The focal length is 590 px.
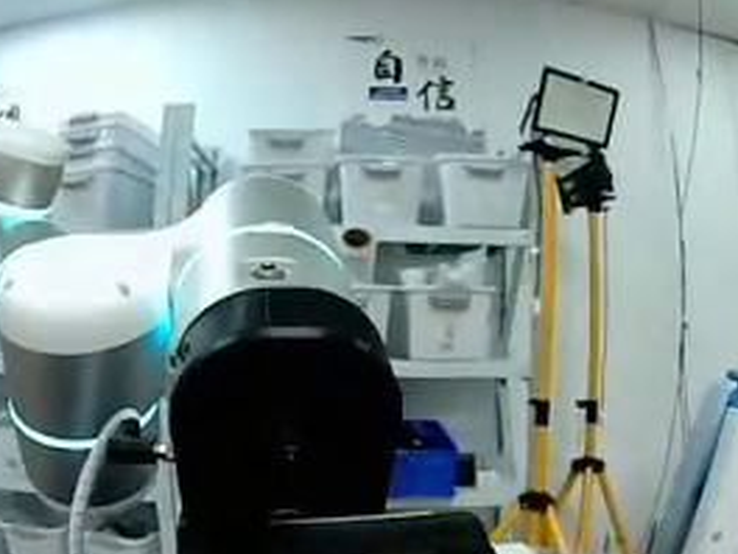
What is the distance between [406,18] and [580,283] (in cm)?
138.1

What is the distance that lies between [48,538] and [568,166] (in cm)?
226.3

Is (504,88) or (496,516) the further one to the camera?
(504,88)

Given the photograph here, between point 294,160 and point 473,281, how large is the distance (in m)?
0.72

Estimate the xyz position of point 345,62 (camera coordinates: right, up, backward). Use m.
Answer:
(-0.102, 0.932, -2.444)

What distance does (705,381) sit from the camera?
2.35m

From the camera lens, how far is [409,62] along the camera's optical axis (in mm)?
2451

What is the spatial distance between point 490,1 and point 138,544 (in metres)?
2.65

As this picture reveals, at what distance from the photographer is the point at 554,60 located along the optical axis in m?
2.48

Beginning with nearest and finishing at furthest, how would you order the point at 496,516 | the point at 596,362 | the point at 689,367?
1. the point at 596,362
2. the point at 496,516
3. the point at 689,367

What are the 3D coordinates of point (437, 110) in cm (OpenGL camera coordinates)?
(28.5, 71.2, -243.1)

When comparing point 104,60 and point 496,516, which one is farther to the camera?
point 104,60

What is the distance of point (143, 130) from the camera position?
2.02 m

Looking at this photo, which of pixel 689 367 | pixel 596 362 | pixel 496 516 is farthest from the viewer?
pixel 689 367

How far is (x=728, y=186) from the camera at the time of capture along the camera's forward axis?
2.46 metres

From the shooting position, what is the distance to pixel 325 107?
2422 millimetres

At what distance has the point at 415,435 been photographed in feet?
7.00

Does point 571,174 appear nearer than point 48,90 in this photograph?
Yes

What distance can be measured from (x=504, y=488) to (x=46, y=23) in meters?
2.93

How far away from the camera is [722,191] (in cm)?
245.2

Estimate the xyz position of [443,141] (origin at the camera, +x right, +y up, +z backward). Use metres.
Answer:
(0.304, 0.571, -2.412)

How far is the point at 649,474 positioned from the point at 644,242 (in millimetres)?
1024

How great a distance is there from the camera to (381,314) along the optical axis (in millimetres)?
1748
